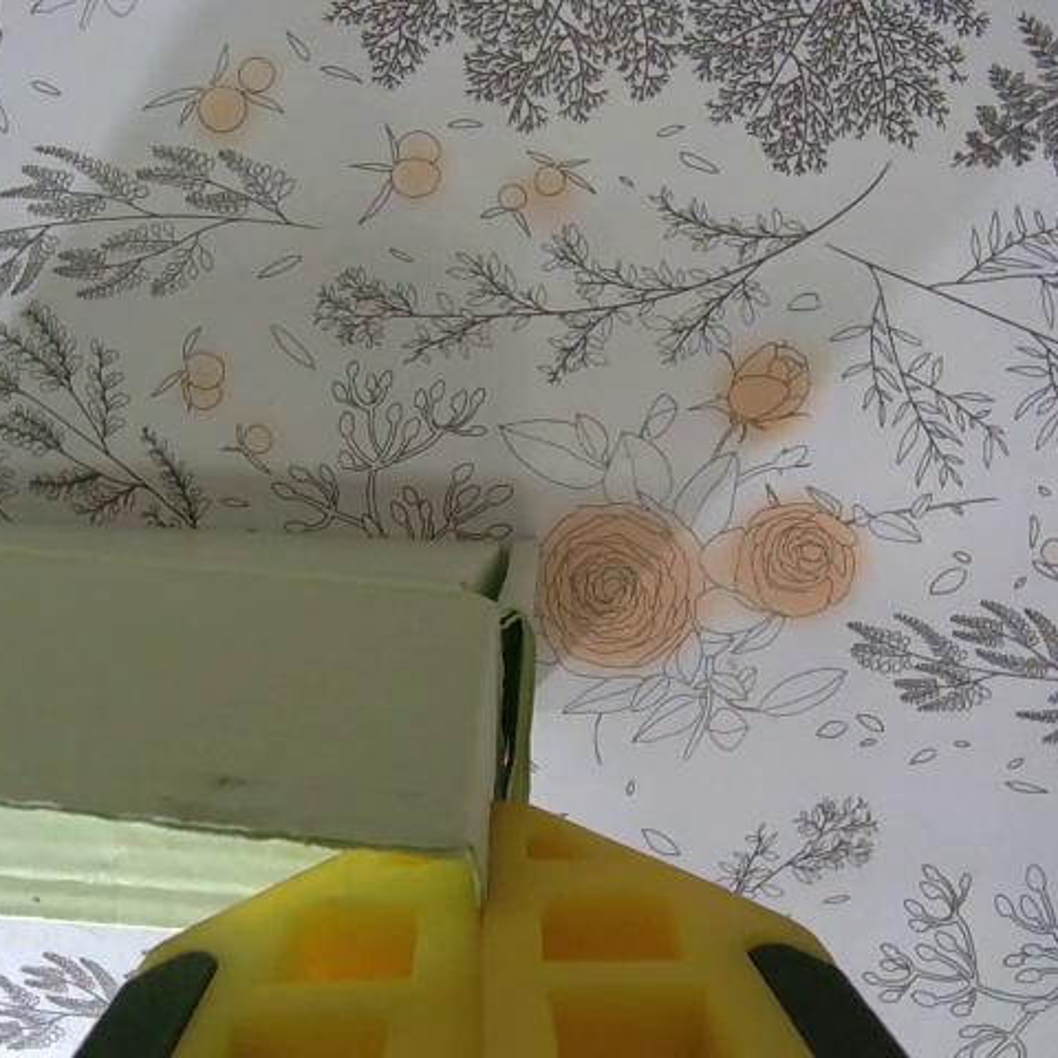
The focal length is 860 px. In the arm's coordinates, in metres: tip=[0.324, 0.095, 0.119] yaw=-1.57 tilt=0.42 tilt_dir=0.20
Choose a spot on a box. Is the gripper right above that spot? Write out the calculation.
Box: pixel (111, 662)
Where the gripper would land: (514, 670)
Gap right in the image ~ -0.040 m
Gap up in the image ~ 0.021 m
Image right, in the arm's axes = (cos(yaw), sin(yaw)) = (cos(-1.57), sin(-1.57)) = (0.001, -1.000)
Image up, in the arm's axes = (-sin(yaw), cos(yaw)) = (1.000, 0.001)
Move = gap right * image right + gap up * image up = -0.040 * (0.001, -1.000) + 0.021 * (1.000, 0.001) = (0.021, 0.040) m
Goal = tip + move = (0.324, 0.095) + (0.021, 0.040) = (0.345, 0.135) m
Length of the move = sqrt(0.021**2 + 0.040**2) = 0.045 m
Lined up (within 0.02 m)? 0.045 >= 0.02, so no
